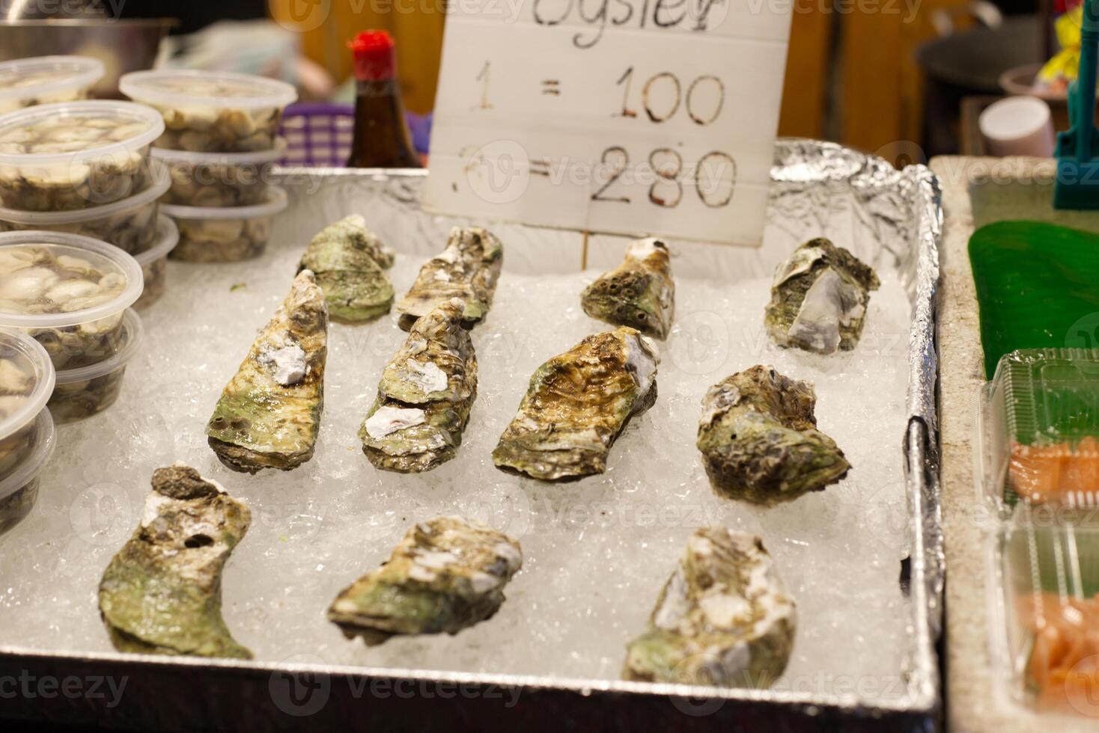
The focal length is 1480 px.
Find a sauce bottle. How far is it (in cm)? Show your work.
Position in the image: (379, 107)
Opposite edges: (370, 31), (385, 167)
Apparent size = √((385 - 370)² + (167 - 31)²) = 137 px
Actual size ≈ 10.6 cm
Distance from the camera = focal length × actual size / apparent size = 1480 × 10.6 / 137 = 114.5 cm
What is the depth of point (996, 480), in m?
0.797
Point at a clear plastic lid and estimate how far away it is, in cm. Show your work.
Position in the image: (206, 89)
Opposite edges: (119, 84), (297, 93)
Apparent size = √((297 - 119)² + (93 - 84)²) = 178 px
Actual size ≈ 12.5 cm
Distance from the camera = focal length × actual size / apparent size = 1480 × 12.5 / 178 = 103.9 cm
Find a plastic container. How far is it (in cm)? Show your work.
Position in the image: (211, 108)
Opposite edges: (123, 93), (279, 117)
Apparent size = √((279 - 123)² + (117 - 93)²) = 158 px
Actual size ≈ 10.9 cm
Distance from the camera = focal length × actual size / apparent size = 1480 × 10.9 / 158 = 102.1 cm
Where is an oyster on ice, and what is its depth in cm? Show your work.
Position in the image: (277, 389)
Opposite edges: (246, 470), (312, 274)
Apparent size = √((312 - 246)² + (470 - 274)²) = 207 px
Actual size ≈ 12.1 cm
Distance from the camera = focal length × actual size / apparent size = 1480 × 12.1 / 207 = 86.5 cm
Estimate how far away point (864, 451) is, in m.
0.860
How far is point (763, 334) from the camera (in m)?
0.963
